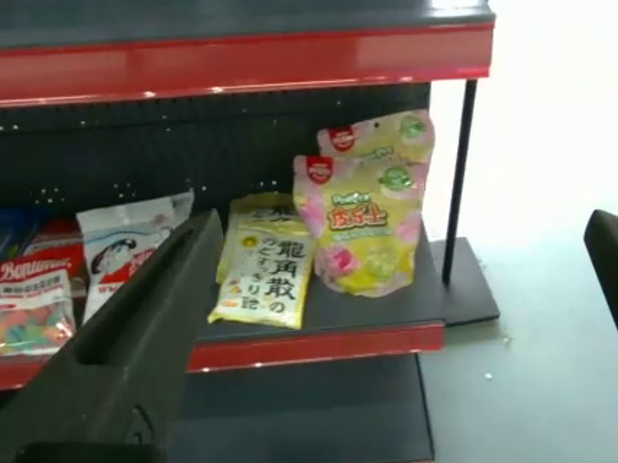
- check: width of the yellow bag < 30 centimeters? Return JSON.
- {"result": true}
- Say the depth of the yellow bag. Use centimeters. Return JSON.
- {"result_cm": 71.0}
